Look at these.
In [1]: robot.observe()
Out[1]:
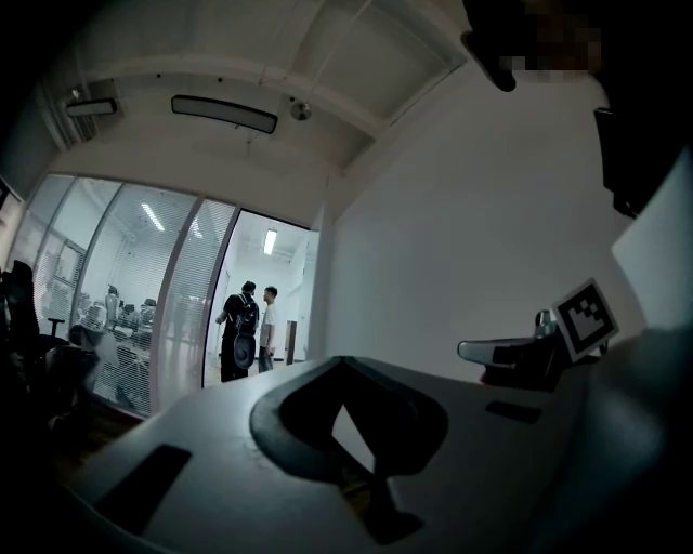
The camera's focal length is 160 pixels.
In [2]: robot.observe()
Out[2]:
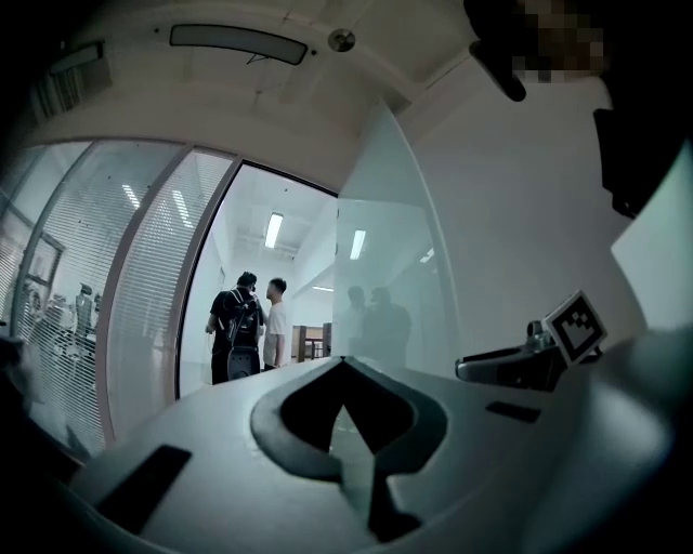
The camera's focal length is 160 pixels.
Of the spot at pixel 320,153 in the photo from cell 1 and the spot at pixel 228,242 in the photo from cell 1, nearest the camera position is the spot at pixel 228,242 in the photo from cell 1.
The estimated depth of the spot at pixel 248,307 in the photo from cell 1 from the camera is 7 feet.
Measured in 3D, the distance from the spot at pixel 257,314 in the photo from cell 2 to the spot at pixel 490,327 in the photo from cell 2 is 6 feet.
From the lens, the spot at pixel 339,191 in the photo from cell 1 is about 8 feet away.
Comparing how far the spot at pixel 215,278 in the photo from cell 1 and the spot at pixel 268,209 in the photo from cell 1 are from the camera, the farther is the spot at pixel 268,209 in the photo from cell 1.
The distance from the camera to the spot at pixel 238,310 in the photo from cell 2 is 4 feet.
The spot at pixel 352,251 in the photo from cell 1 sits 5 feet from the camera.
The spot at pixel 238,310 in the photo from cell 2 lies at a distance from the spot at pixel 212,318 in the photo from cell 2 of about 1 foot.
